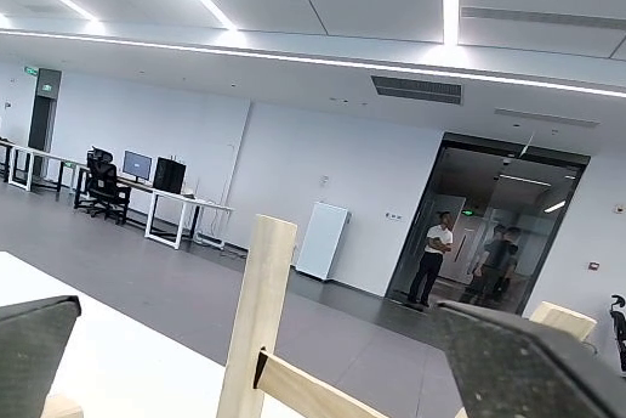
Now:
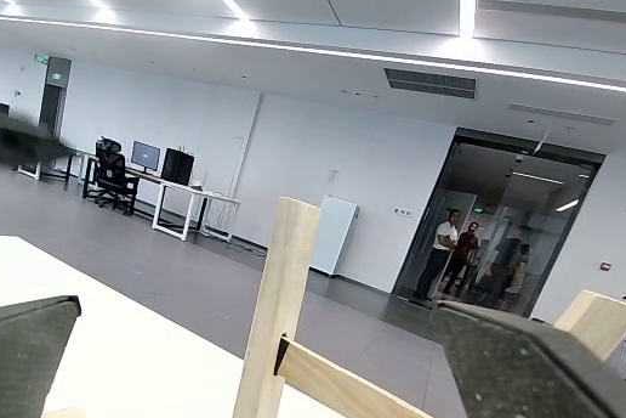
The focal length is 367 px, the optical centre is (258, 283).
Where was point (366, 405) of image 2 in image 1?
[342, 416]
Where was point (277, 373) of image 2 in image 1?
[256, 387]
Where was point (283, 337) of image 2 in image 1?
[262, 350]
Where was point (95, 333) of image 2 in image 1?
[82, 348]
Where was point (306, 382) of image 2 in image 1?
[284, 394]
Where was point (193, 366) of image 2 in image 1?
[181, 378]
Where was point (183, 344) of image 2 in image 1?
[172, 356]
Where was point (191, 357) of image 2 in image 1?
[179, 369]
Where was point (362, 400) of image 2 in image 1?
[337, 411]
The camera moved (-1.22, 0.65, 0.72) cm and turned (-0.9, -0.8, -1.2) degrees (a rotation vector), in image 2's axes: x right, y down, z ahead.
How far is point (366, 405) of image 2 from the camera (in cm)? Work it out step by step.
In image 1: (342, 416)
Lens distortion: small
Corrected for the turn = (342, 416) rotated by (0.9, 0.8, 1.2) degrees = (344, 412)
Parallax in x = 344 - 366 = -22 px
Pixels from centre = 344 - 258 = 86 px
Depth = (focal length * move right - pixels from centre * move ahead) / parallax = (367 * (-1.22) - 86 * 0.72) / (-22) = (-447.74 - 61.92) / (-22) = -509.66 / (-22) = 23.2 cm
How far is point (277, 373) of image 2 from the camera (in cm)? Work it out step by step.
In image 1: (256, 387)
Lens distortion: small
Corrected for the turn = (256, 387) rotated by (0.9, 0.8, 1.2) degrees = (259, 381)
Parallax in x = 259 - 277 = -18 px
Pixels from centre = 259 - 258 = 1 px
Depth = (focal length * move right - pixels from centre * move ahead) / parallax = (367 * (-1.22) - 1 * 0.72) / (-18) = (-447.74 - 0.72) / (-18) = -448.46 / (-18) = 24.9 cm
